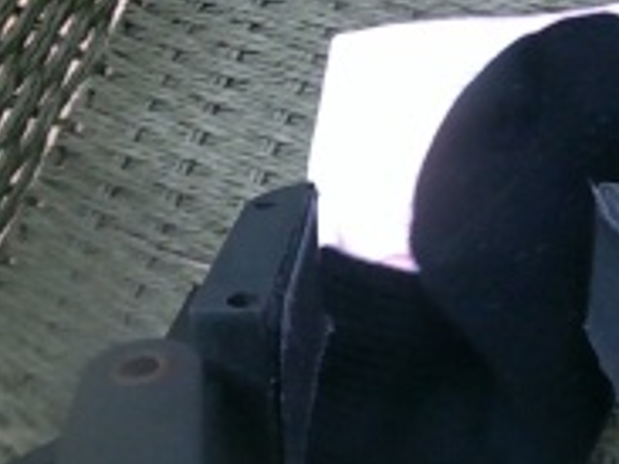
Along the viewing direction, how far away is the surface at (600, 150)?
Options: 13.0 centimetres | 28.4 centimetres

13.0 centimetres

is the surface at (306, 133) nearer to camera compared to the pink cloth located at (370, 110)
Options: No | Yes

No

Would the surface at (295, 147) be more than 10 centimetres from the camera in this shot?
Options: No | Yes

Yes

Looking at this photo, what's the depth of the surface at (184, 364)?
Options: 4.4 centimetres | 7.2 centimetres | 11.6 centimetres | 18.9 centimetres

7.2 centimetres

From the camera, how far is the surface at (143, 123)?
Options: 7.0 centimetres | 13.6 centimetres | 50.8 centimetres | 26.3 centimetres

26.3 centimetres

